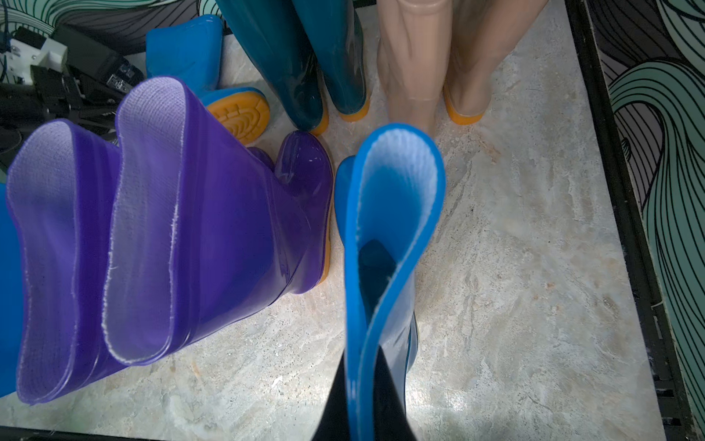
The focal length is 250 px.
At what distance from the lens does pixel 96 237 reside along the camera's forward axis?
0.502 ft

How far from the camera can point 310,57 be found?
33.1 centimetres

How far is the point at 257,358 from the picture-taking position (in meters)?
0.379

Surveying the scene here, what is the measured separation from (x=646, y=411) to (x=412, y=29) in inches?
19.05

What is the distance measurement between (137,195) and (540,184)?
0.467m

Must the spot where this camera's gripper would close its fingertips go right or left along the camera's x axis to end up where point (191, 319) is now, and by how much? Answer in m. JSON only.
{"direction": "left", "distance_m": 0.094}

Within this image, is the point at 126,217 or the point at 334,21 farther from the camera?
the point at 334,21

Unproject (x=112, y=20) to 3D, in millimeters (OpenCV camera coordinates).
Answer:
(-552, -411, 554)

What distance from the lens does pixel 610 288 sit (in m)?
0.333

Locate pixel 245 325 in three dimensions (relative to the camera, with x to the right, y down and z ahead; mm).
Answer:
(-180, 158, 392)

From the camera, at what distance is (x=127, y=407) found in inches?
15.56

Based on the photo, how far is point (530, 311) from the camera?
13.42 inches

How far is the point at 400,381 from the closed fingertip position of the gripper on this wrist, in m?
0.049

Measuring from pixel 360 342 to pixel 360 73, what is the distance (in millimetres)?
387

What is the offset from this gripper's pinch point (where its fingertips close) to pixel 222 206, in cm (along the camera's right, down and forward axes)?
(-9.5, -5.8, 7.7)

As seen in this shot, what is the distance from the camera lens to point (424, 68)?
220 millimetres

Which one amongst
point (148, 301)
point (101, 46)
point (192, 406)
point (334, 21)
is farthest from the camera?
point (101, 46)

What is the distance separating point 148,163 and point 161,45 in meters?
0.523

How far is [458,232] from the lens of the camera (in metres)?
0.377

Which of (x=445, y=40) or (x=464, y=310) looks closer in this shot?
(x=445, y=40)

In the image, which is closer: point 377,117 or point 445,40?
point 445,40

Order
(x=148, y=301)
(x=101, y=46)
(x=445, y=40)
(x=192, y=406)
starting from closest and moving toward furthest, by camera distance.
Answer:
(x=148, y=301)
(x=445, y=40)
(x=192, y=406)
(x=101, y=46)

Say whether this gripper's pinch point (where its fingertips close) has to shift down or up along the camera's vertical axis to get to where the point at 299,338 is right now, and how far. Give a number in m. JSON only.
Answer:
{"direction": "down", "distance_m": 0.119}

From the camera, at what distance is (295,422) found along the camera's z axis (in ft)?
1.159

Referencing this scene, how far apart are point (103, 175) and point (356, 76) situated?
0.314 m

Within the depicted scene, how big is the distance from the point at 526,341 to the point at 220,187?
1.318ft

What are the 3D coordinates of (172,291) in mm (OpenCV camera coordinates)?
(-99, 37, 131)
